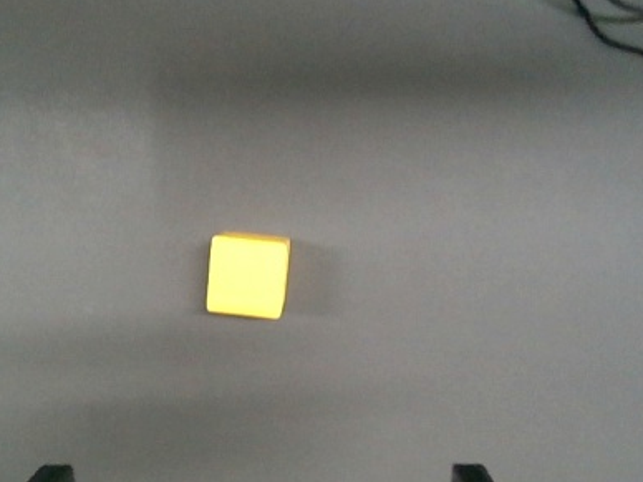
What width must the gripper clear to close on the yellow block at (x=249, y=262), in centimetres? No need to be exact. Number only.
5
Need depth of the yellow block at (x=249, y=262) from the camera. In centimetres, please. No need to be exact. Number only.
42
